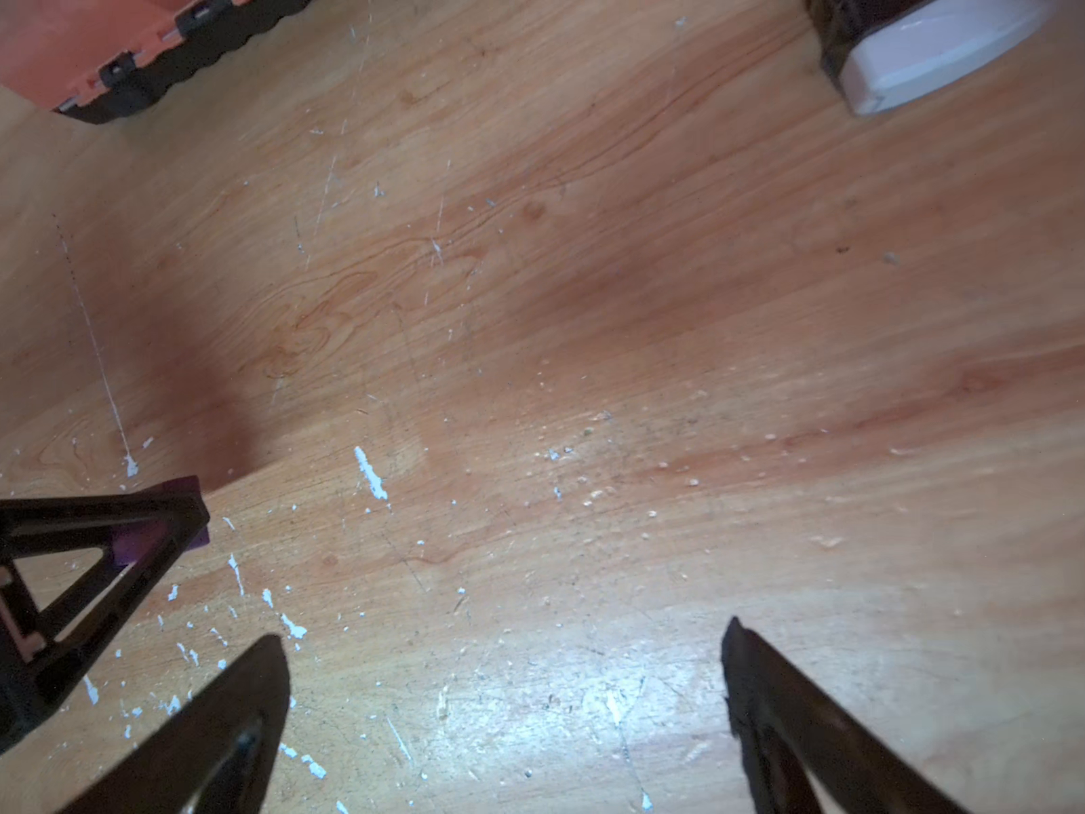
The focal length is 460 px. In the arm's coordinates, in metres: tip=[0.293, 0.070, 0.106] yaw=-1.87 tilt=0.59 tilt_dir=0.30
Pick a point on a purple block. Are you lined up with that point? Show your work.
Purple block: pixel (133, 549)
Where the gripper would land: (592, 537)
Offset right in the image ≈ -0.177 m
Offset up in the image ≈ -0.009 m
Image right, in the arm's axes = (cos(yaw), sin(yaw)) = (cos(-1.87), sin(-1.87)) = (-0.295, -0.956)
Image up, in the arm's axes = (-sin(yaw), cos(yaw)) = (0.956, -0.295)
Move = offset right × image right + offset up × image up = -0.177 × (-0.295, -0.956) + (-0.009) × (0.956, -0.295) = (0.044, 0.172) m
Goal = tip + move = (0.293, 0.070) + (0.044, 0.172) = (0.337, 0.242) m
Length of the move = √(0.044² + 0.172²) = 0.178 m
Lined up (within 0.02 m)? 0.178 ≥ 0.02, so no
